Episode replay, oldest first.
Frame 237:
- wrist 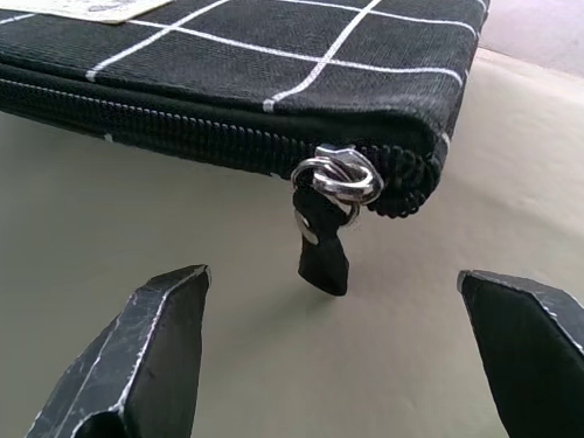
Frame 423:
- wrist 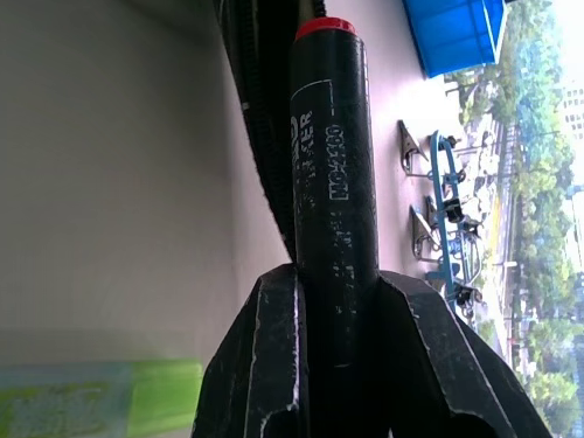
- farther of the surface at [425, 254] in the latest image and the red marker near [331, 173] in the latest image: The surface at [425, 254] in the latest image.
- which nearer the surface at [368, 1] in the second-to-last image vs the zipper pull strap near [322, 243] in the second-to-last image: The zipper pull strap near [322, 243] in the second-to-last image.
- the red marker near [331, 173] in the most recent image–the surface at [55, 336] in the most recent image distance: 8 cm.
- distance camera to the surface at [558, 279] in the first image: 14 cm.
